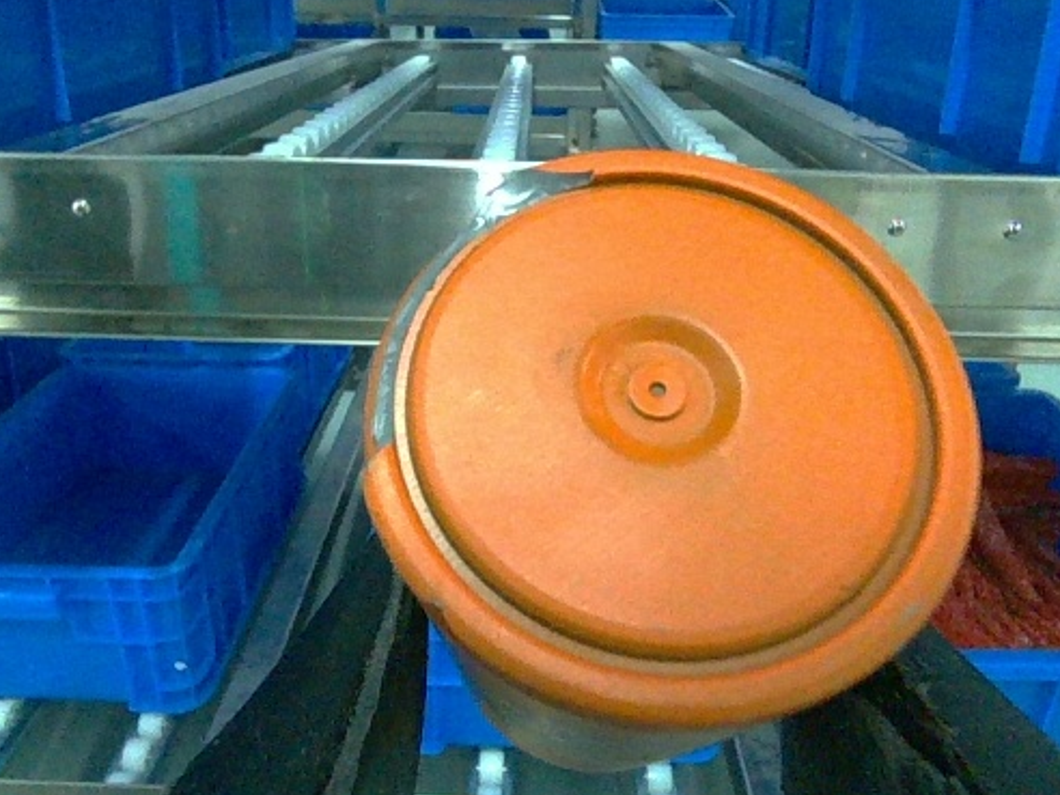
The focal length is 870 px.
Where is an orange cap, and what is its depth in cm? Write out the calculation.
Location: (660, 440)
Opposite edges: (468, 245), (885, 662)
Apparent size = √((885 - 468)² + (662 - 245)²) = 590 px
Real size ≈ 4.3 cm
Distance = focal length · real size / apparent size = 870 · 4.3 / 590 = 6.3 cm
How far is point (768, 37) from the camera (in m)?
1.111
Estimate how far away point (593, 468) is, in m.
0.064
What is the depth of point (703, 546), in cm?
6.3
